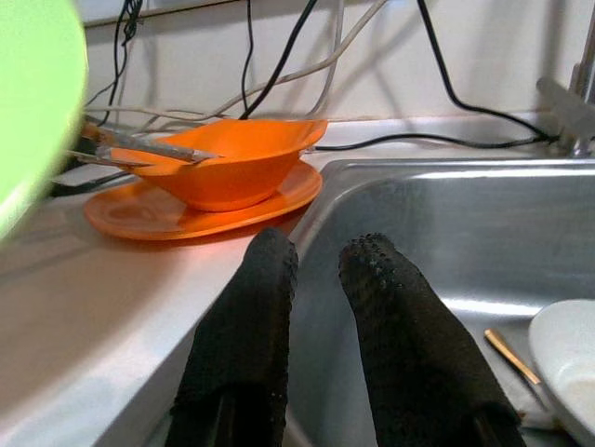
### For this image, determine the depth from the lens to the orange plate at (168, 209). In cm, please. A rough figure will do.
Approximately 36 cm.

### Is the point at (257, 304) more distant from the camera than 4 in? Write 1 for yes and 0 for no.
0

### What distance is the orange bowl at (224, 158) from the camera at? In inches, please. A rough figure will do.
Approximately 11 in.

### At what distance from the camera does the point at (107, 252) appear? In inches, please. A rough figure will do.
Approximately 12 in.

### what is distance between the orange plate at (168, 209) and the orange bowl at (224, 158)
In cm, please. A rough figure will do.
Approximately 12 cm.

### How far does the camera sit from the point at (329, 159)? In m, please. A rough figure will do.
Approximately 0.48 m.

